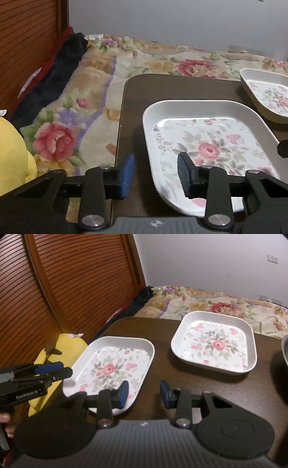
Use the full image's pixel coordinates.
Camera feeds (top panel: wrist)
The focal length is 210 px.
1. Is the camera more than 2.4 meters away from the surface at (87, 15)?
nope
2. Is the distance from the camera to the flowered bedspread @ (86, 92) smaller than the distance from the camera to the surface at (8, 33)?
nope
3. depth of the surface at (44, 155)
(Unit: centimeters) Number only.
47.1
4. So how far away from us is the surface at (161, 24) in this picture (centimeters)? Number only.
185.1
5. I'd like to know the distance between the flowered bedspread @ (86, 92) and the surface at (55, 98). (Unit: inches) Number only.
4.7
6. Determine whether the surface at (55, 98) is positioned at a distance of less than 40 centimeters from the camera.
nope
